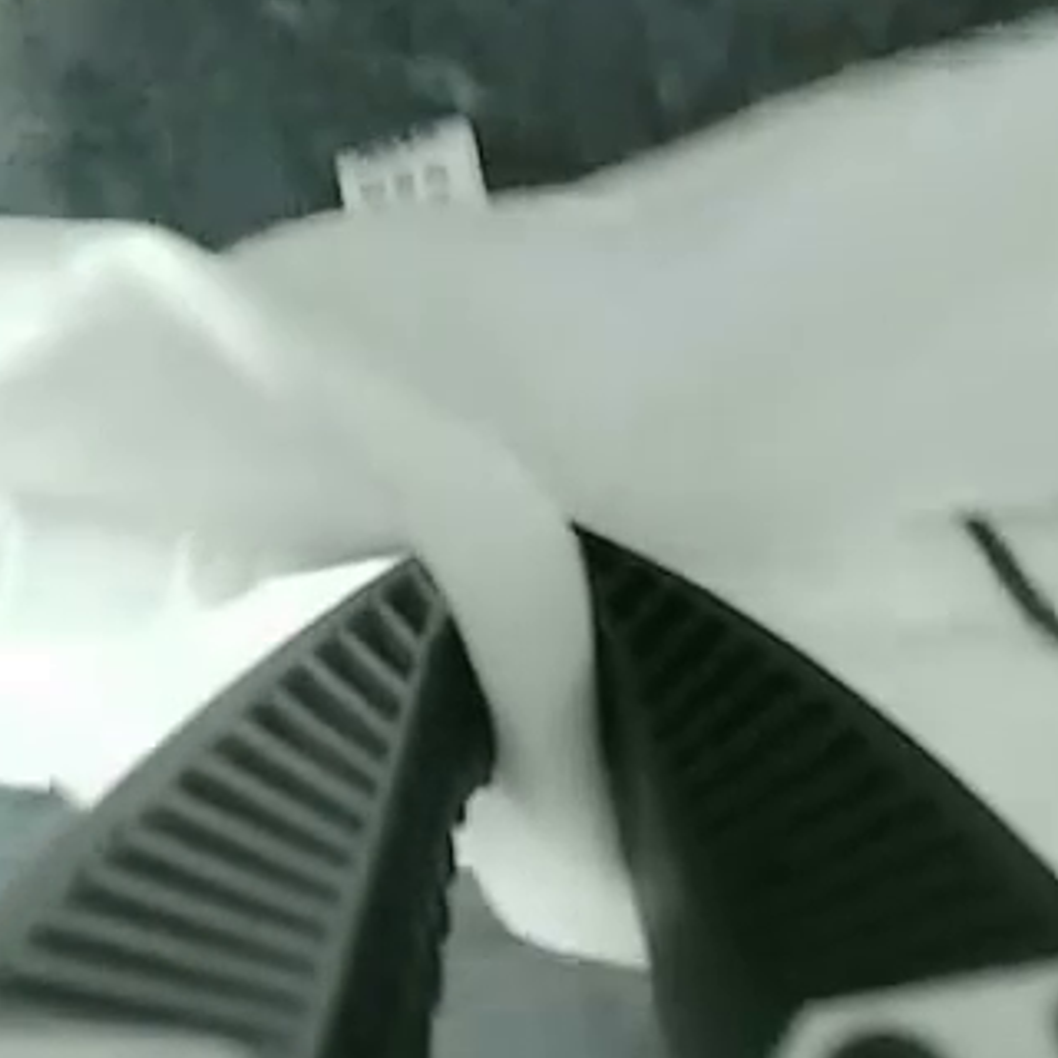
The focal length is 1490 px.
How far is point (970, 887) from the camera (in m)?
0.087
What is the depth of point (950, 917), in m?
0.085
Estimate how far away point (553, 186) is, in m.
0.162
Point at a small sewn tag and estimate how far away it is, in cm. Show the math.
Location: (405, 170)
Edges: (337, 180), (478, 157)
Span in the image = √((478 − 337)² + (180 − 157)²) = 143 px
Actual span ≈ 1.6 cm
Distance = focal length × actual span / span in the image = 1490 × 1.6 / 143 = 16.7 cm
